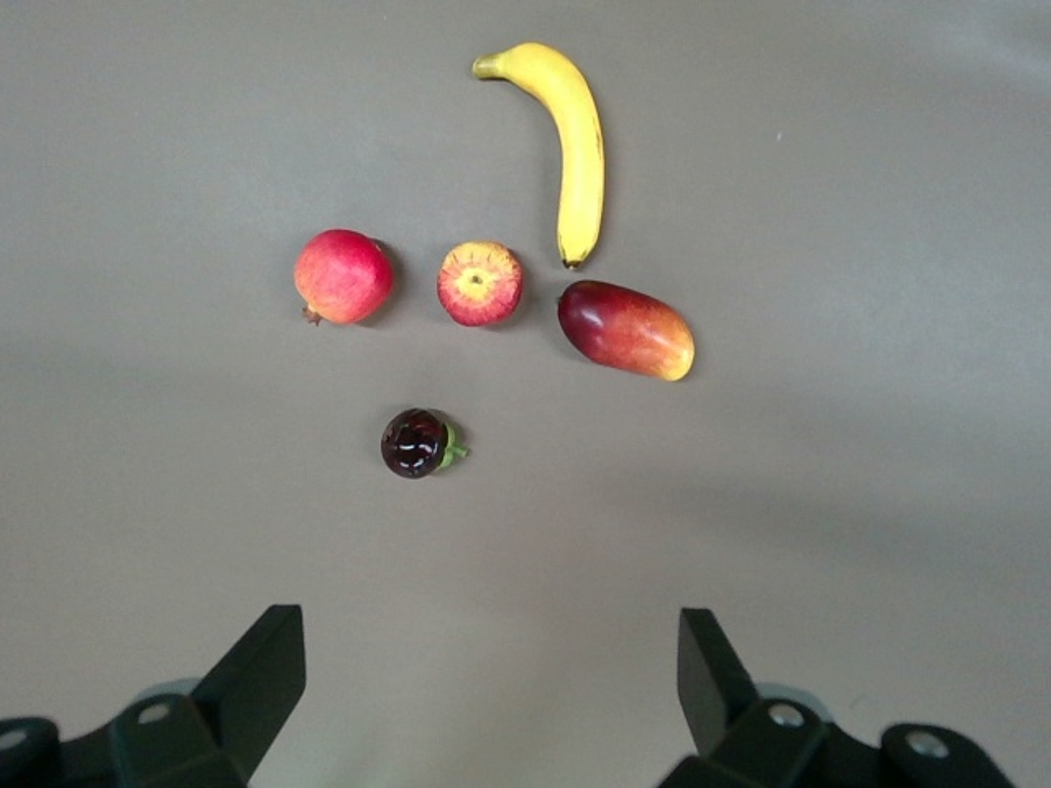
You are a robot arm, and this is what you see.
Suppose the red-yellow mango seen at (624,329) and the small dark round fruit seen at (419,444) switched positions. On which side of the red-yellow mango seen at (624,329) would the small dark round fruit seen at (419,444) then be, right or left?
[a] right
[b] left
a
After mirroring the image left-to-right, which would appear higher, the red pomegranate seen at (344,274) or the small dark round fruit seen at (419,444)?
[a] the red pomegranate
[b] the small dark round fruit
a
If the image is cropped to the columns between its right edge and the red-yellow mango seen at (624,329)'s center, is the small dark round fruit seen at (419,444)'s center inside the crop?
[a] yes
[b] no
b
